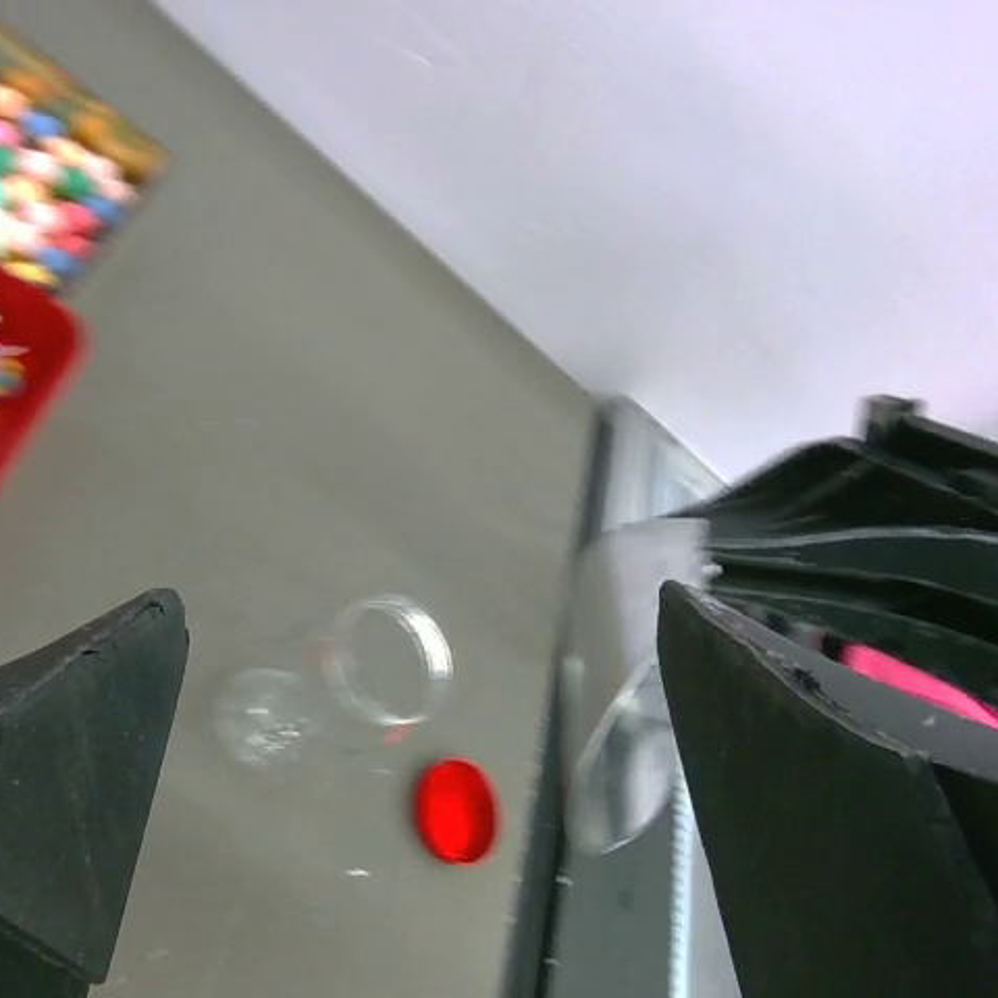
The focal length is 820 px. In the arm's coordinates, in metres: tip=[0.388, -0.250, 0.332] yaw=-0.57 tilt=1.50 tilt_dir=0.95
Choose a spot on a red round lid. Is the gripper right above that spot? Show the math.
Red round lid: at (454, 795)
Where the gripper would land: (11, 868)
Gap right in the image ≈ 0.256 m
Gap up in the image ≈ 0.075 m
Image right, in the arm's axes = (cos(yaw), sin(yaw)) = (cos(-0.57), sin(-0.57)) = (0.842, -0.540)
Image up, in the arm's axes = (-sin(yaw), cos(yaw)) = (0.540, 0.842)
Move = gap right × image right + gap up × image up = 0.256 × (0.842, -0.540) + 0.075 × (0.540, 0.842) = (0.256, -0.075) m
Target = tip + move = (0.388, -0.250) + (0.256, -0.075) = (0.644, -0.325) m
Distance to move = √(0.256² + (-0.075)²) = 0.267 m
Lined up (within 0.02 m)? 0.267 ≥ 0.02, so no
